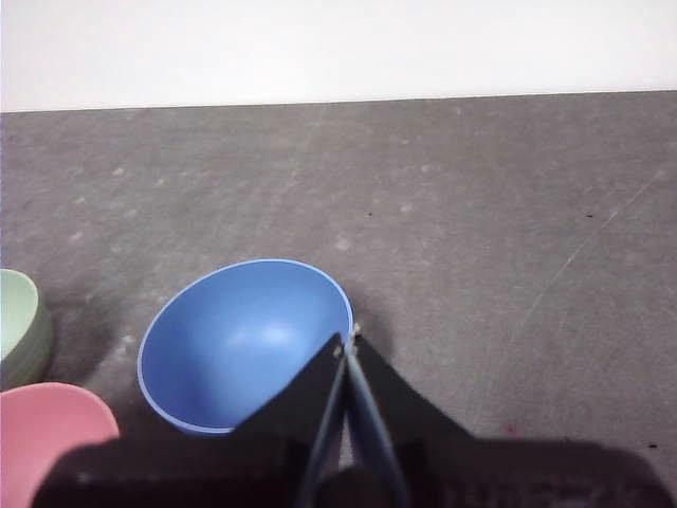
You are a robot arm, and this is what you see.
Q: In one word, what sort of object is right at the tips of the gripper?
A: Bowl
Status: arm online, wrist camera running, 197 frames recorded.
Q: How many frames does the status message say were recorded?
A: 197 frames
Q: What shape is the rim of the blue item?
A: Its rim looks like a rounded oval.
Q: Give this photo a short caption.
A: Gripper and three colourful bowls
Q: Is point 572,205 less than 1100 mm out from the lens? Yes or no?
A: yes
